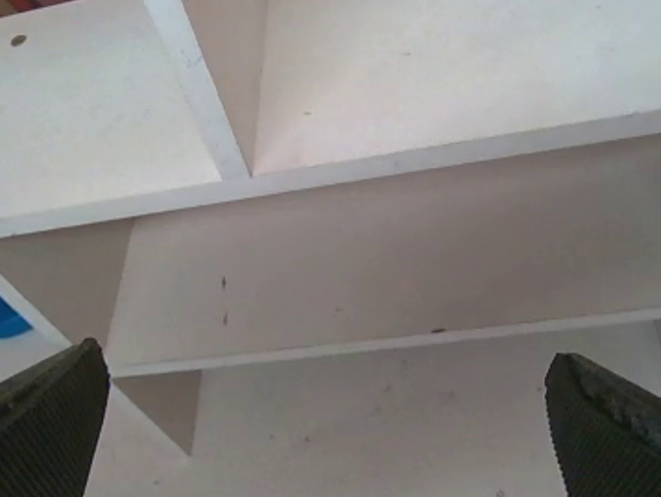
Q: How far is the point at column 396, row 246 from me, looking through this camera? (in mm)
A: Somewhere near 393 millimeters.
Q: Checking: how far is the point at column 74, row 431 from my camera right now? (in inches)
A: Maybe 5.2 inches.
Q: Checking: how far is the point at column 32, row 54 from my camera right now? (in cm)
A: Approximately 36.0 centimeters.
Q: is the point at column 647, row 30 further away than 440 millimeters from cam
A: No
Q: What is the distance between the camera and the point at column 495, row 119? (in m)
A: Close to 0.257 meters.
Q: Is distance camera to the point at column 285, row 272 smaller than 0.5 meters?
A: Yes
